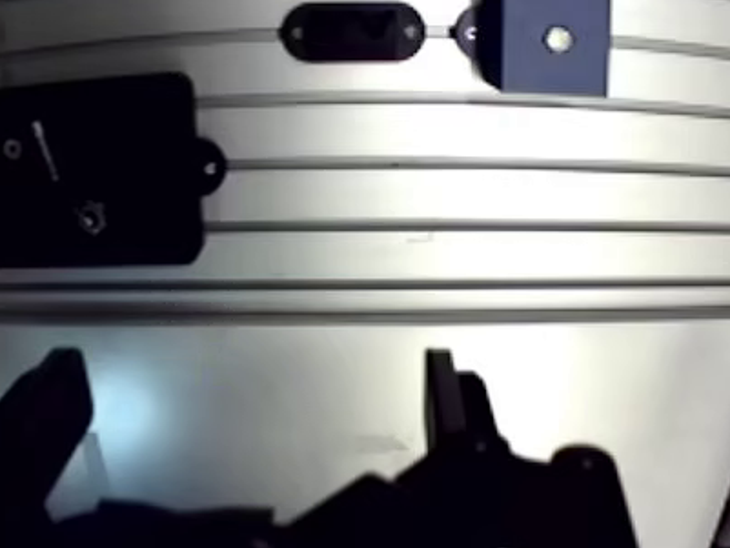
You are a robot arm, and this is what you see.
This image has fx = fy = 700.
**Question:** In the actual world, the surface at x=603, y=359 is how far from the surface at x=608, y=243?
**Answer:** 10.4 cm

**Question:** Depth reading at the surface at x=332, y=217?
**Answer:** 54.5 cm

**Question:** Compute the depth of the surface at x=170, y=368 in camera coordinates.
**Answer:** 57.8 cm

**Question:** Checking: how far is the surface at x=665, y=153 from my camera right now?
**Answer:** 52.4 cm

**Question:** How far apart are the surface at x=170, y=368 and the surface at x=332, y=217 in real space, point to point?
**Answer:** 19.1 cm

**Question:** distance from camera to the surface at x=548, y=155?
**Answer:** 52.7 cm

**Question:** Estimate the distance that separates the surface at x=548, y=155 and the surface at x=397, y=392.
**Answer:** 23.4 cm

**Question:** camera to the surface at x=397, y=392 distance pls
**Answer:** 59.1 cm

